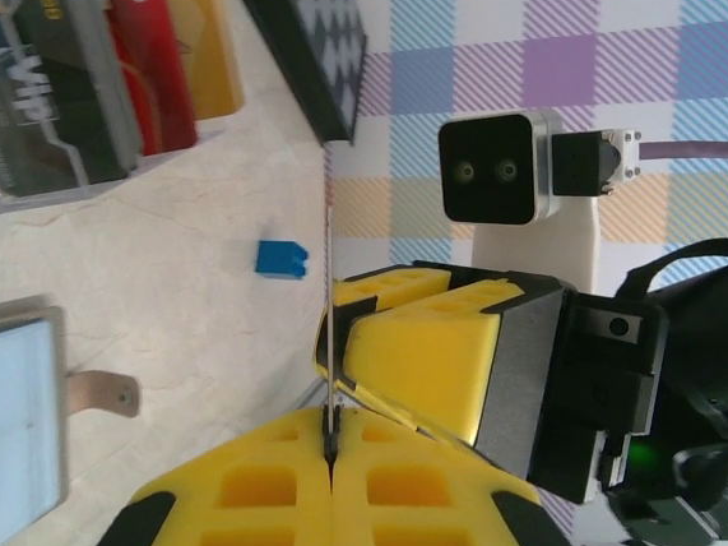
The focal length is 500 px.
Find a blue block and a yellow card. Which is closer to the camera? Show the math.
Blue block: at (281, 258), depth ≈ 47.7 cm
Yellow card: at (208, 29), depth ≈ 25.4 cm
Comparison: 25.4 < 47.7
Answer: yellow card
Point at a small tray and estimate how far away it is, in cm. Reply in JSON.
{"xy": [4, 195], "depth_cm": 22.5}
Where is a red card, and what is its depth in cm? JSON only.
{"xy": [151, 42], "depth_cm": 23.6}
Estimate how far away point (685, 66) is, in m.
0.60
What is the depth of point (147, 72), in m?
0.24
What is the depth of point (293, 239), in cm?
57.6
